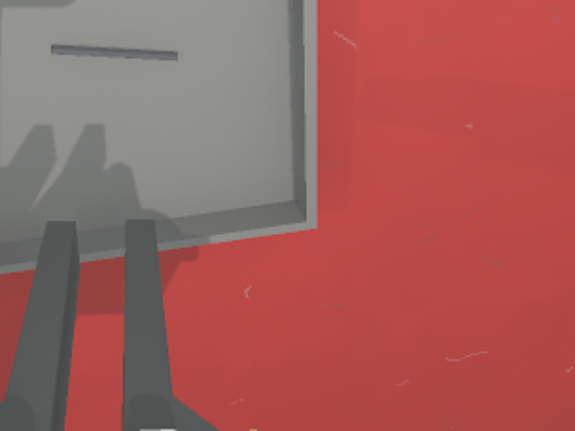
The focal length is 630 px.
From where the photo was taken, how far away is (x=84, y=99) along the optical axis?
0.214 metres

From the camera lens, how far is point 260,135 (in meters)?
0.241

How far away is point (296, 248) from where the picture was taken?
0.946ft

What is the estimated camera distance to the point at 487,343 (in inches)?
14.15

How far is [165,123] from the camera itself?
0.229 m
